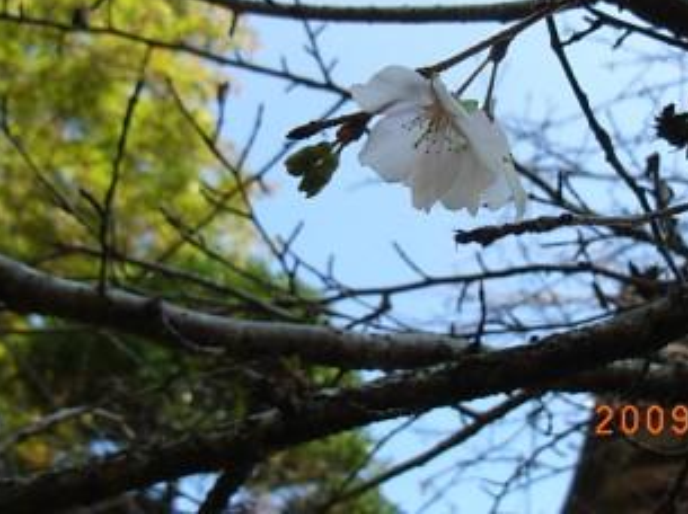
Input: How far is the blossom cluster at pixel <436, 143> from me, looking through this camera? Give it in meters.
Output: 0.29
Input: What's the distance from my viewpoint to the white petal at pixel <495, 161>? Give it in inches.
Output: 11
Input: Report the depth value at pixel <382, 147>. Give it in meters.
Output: 0.29
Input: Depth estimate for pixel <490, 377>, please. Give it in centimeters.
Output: 36
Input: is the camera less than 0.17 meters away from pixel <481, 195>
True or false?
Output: False
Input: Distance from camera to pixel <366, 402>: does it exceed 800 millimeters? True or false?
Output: False
